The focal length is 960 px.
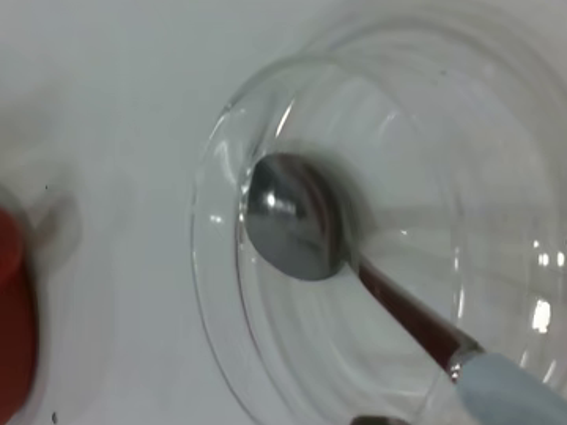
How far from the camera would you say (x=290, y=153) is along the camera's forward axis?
214 mm

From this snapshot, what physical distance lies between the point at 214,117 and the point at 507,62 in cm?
8.8

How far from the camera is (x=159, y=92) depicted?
0.843ft

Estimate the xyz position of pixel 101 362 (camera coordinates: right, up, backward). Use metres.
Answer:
(-0.055, -0.046, -0.289)

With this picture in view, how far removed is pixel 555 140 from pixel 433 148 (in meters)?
0.026

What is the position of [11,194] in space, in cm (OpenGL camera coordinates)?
(-9.8, 0.7, -33.8)

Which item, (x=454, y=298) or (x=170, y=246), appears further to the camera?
(x=170, y=246)

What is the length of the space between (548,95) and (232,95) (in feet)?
0.289

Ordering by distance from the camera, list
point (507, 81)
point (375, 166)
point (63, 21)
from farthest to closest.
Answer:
1. point (63, 21)
2. point (375, 166)
3. point (507, 81)

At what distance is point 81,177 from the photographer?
295 mm

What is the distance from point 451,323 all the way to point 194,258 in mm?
85

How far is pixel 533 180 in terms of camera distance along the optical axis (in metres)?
0.167

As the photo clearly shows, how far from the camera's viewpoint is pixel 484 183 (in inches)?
6.87

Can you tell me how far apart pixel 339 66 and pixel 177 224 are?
0.073 meters

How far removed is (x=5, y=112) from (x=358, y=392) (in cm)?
19.4

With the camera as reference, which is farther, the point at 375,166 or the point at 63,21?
the point at 63,21

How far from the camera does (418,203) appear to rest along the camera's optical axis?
18.7cm

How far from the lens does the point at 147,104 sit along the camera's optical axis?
262 millimetres

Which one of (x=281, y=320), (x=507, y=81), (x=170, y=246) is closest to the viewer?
(x=507, y=81)

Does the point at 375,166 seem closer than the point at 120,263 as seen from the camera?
Yes

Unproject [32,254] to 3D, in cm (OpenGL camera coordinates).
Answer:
(-8.7, -1.5, -32.6)

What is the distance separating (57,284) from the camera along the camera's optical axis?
311mm

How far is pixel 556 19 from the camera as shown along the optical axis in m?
0.163
